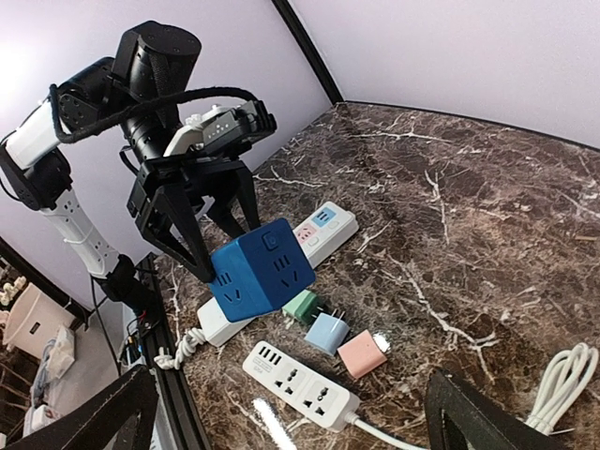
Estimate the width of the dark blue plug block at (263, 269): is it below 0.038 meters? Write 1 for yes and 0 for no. 0
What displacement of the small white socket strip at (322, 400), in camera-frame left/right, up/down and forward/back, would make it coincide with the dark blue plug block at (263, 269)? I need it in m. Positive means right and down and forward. (-0.053, -0.158, -0.086)
